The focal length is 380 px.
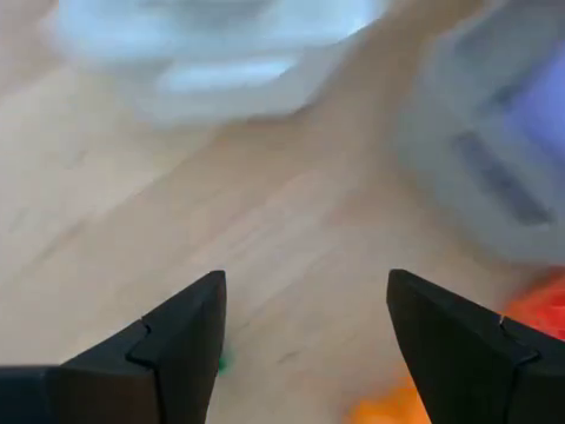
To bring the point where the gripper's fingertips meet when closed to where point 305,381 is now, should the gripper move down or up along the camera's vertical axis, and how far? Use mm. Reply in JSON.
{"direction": "down", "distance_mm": 72}

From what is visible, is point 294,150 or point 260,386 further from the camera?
point 294,150

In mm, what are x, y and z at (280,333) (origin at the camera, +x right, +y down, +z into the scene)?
(-1, 67, 210)

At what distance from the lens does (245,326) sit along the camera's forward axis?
0.21 metres

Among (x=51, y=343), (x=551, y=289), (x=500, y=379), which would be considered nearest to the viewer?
(x=500, y=379)

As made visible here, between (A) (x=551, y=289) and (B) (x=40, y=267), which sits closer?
(B) (x=40, y=267)

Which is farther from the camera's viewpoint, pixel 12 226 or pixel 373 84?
pixel 373 84

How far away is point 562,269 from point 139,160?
0.27 metres

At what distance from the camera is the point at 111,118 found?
0.22 m

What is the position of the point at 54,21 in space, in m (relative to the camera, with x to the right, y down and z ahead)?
(-0.139, -0.116, 0.227)

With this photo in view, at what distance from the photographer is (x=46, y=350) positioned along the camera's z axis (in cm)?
18.7

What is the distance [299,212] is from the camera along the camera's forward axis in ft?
0.74

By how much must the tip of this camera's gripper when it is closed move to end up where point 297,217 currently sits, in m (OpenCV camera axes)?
(0.002, -0.017, 0.117)

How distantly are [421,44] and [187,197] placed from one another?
0.637 ft

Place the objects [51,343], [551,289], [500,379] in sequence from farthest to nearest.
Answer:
[551,289] > [51,343] > [500,379]

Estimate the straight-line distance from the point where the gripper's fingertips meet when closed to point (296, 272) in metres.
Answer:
0.11

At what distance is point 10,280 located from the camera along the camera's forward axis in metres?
0.19

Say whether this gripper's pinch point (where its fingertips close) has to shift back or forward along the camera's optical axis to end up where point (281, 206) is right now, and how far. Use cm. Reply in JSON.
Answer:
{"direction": "forward", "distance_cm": 11.7}

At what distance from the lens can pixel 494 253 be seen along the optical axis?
0.23 meters

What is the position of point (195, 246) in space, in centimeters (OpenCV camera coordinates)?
(-4.9, 1.9, 21.2)

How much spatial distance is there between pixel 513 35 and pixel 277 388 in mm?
292

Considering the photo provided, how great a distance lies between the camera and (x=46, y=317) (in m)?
0.19

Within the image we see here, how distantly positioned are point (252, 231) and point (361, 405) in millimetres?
112

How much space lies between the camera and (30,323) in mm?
188

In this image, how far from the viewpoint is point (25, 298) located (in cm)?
19.1

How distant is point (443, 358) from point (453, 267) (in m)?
0.17

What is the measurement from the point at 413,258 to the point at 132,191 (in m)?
0.17
